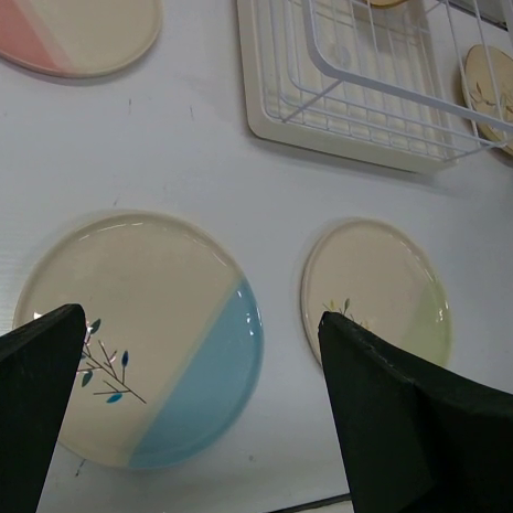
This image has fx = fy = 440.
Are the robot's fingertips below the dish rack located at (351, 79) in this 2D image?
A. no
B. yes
B
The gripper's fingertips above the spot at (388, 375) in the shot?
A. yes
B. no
A
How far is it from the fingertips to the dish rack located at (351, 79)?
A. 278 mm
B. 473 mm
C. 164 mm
A
